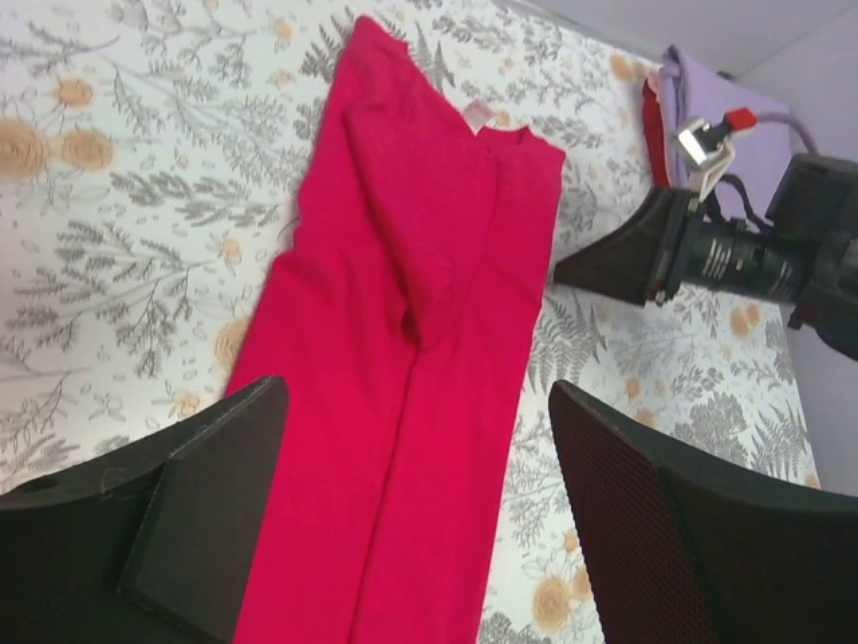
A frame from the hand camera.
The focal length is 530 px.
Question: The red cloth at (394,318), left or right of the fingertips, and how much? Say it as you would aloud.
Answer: two centimetres left

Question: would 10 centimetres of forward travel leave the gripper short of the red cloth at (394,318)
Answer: yes

